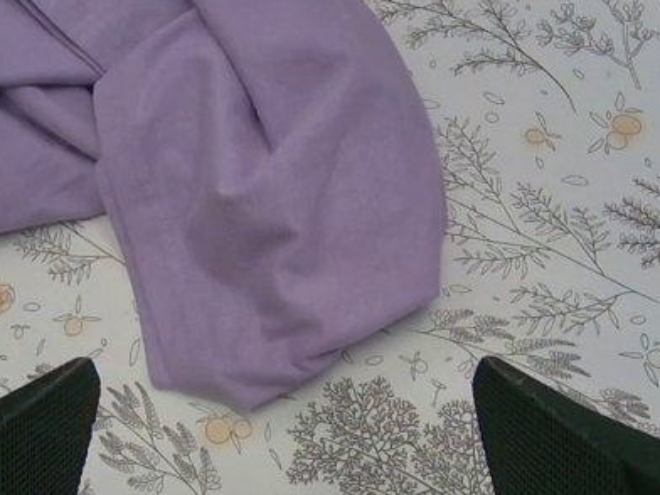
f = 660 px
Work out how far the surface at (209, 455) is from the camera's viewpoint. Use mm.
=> 278 millimetres.
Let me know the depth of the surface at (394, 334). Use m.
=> 0.292 metres.
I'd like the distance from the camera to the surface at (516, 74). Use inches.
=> 13.4 inches.
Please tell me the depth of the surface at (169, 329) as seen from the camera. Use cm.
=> 29.8 centimetres.
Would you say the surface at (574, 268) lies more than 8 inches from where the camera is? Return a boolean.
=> True
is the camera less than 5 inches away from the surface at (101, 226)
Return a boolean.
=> False
